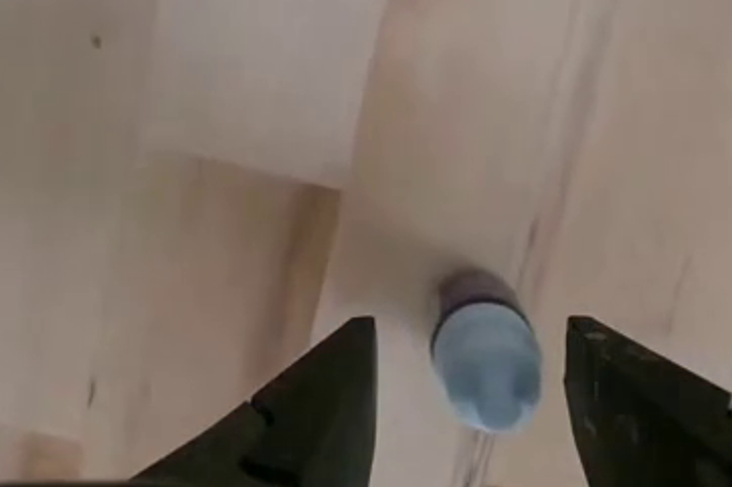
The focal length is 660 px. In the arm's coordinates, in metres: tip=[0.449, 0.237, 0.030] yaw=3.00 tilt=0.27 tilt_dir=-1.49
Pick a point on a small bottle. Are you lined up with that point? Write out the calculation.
Small bottle: pixel (484, 356)
Where the gripper would land: (478, 342)
Offset right in the image ≈ 0.001 m
Offset up in the image ≈ -0.001 m
Image right, in the arm's axes = (cos(yaw), sin(yaw)) = (cos(3.00), sin(3.00)) = (-0.990, 0.141)
Image up, in the arm's axes = (-sin(yaw), cos(yaw)) = (-0.141, -0.990)
Move = offset right * image right + offset up * image up = 0.001 * (-0.990, 0.141) + (-0.001) * (-0.141, -0.990) = (-0.001, 0.001) m
Target = tip + move = (0.449, 0.237) + (-0.001, 0.001) = (0.448, 0.238) m
Distance to move = sqrt((-0.001)^2 + 0.001^2) = 0.001 m
Lined up (within 0.02 m)? 0.001 < 0.02, so yes
